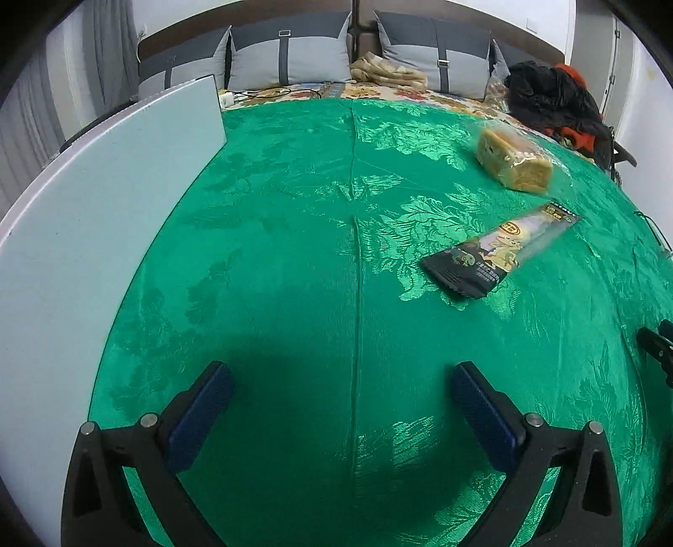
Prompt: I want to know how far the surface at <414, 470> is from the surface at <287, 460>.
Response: 52 mm

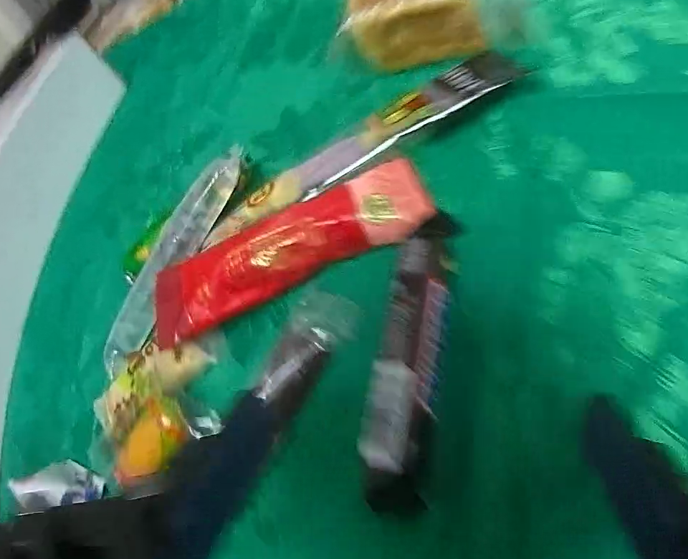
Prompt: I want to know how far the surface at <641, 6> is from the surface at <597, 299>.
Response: 214 mm

